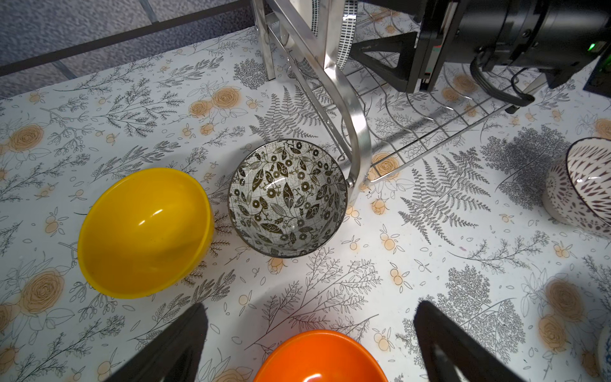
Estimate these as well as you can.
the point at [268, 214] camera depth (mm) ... 250
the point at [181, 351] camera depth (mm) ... 81
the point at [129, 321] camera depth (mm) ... 217
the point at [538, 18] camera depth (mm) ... 158
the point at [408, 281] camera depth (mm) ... 241
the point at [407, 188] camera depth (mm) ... 284
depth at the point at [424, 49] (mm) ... 185
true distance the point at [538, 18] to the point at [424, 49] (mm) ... 75
